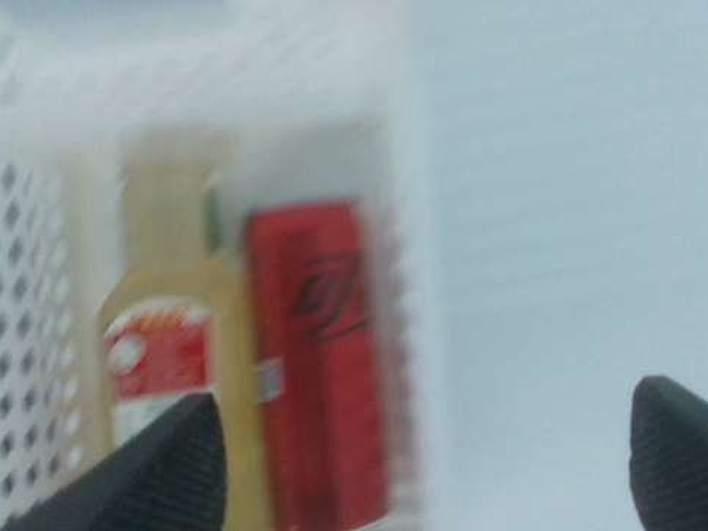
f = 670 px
Ignoring left-right and up-down, how far ahead of the fingers along the gripper's axis is the dustbin at pixel column 0, row 295? In mm, please. No need to be exact.
Answer:
Around 146 millimetres forward.
I'm aiming for the juice bottle at pixel column 161, row 339: left or right from here?
Answer:
Pretty sure it's left.
How far does the red soda can at pixel column 314, row 385 sit to either side of the jaws? In mm, please. No need to be exact.
Answer:
42 millimetres left, approximately.
how far do I still have to push forward to be even with the juice bottle at pixel column 161, row 339
In mm, please. No need to be exact.
Answer:
That'd be 127 millimetres.
Find the left/right offset of the dustbin at pixel column 0, row 295 relative to the tips of the gripper. In mm, please. No need to be exact.
Answer:
Estimate: 168 millimetres left.
Work out how far the red soda can at pixel column 314, row 385 is from the camera's viewpoint. In mm, please. No need to be exact.
Answer:
Roughly 266 millimetres.
